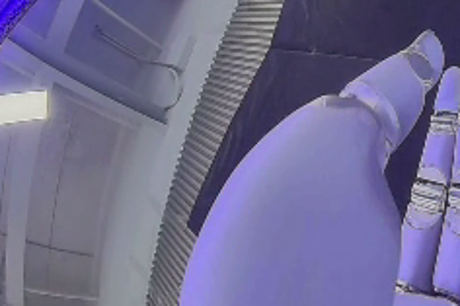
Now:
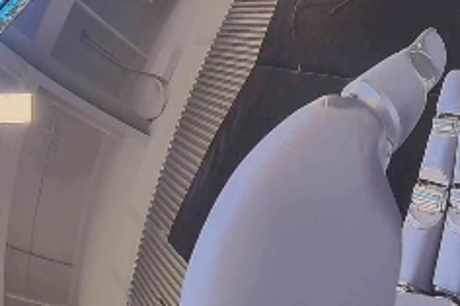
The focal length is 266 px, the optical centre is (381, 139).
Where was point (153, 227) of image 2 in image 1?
[172, 213]
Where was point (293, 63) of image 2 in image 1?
[308, 45]
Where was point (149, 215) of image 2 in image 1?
[168, 202]
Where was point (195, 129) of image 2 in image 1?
[212, 115]
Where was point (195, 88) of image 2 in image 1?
[210, 75]
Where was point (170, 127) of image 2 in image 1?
[186, 115]
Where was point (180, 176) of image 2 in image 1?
[198, 162]
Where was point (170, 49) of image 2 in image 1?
[183, 38]
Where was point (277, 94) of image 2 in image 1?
[293, 76]
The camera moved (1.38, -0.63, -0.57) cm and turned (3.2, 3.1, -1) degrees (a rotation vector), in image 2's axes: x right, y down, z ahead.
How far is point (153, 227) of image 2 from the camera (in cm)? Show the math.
Match in image 1: (172, 213)
Lens distortion: too large to triangulate
Depth by eye: about 116.6 cm
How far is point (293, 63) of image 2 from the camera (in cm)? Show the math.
Match in image 1: (308, 45)
Lens distortion: too large to triangulate
Depth by eye: about 103.2 cm
